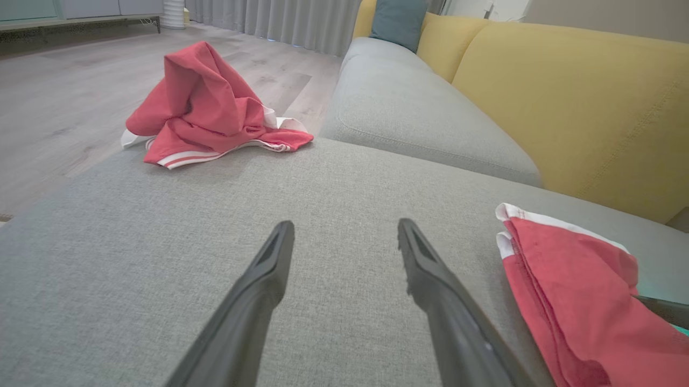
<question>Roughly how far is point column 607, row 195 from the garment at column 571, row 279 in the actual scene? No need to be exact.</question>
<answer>581 mm</answer>
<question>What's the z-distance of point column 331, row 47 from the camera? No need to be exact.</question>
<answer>3267 mm</answer>
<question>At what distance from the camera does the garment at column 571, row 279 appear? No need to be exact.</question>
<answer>193 mm</answer>
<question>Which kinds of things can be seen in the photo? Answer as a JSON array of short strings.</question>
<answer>["red cloths with white trim", "sofa", "cushion", "curtain", "wooden floor", "cabinet", "gripper fingers"]</answer>
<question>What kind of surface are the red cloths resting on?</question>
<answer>A grey fabric-covered seat</answer>
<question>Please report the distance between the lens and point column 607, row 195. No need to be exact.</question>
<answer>574 mm</answer>
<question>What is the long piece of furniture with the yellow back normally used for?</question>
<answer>It is normally used for sitting or lounging on.</answer>
